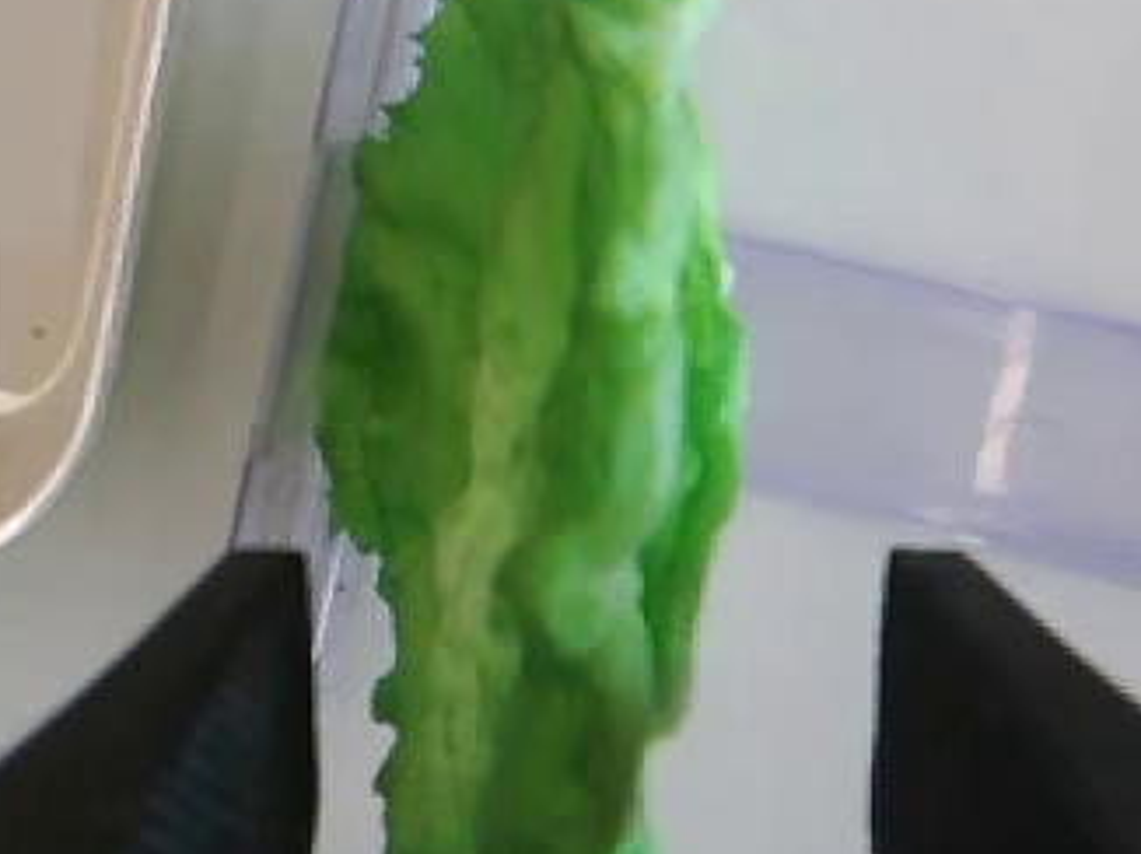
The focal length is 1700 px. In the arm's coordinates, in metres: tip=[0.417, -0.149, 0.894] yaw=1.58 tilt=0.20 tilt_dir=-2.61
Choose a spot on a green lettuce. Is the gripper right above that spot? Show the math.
Green lettuce: at (530, 435)
Where the gripper would land: (596, 785)
Offset right in the image ≈ -0.005 m
Offset up in the image ≈ 0.024 m
Image right, in the arm's axes = (cos(yaw), sin(yaw)) = (cos(1.58), sin(1.58)) = (-0.009, 1.000)
Image up, in the arm's axes = (-sin(yaw), cos(yaw)) = (-1.000, -0.009)
Move = offset right × image right + offset up × image up = -0.005 × (-0.009, 1.000) + 0.024 × (-1.000, -0.009) = (-0.024, -0.005) m
Goal = tip + move = (0.417, -0.149) + (-0.024, -0.005) = (0.393, -0.154) m
Length of the move = √((-0.024)² + (-0.005)²) = 0.025 m
Lined up (within 0.02 m)? 0.025 ≥ 0.02, so no
